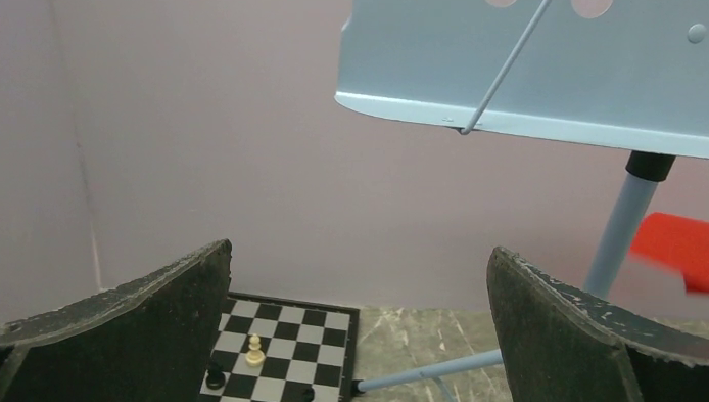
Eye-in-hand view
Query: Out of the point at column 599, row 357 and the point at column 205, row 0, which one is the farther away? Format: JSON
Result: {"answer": "point at column 205, row 0"}
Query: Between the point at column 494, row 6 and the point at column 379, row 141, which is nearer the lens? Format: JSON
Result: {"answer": "point at column 494, row 6"}
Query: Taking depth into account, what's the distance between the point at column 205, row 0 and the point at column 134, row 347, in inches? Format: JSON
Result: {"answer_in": 22.1}
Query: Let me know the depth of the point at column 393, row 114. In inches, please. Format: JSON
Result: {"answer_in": 8.2}
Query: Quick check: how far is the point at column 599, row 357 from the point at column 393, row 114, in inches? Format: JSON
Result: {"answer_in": 6.0}
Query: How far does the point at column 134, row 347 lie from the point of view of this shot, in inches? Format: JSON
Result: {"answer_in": 3.6}
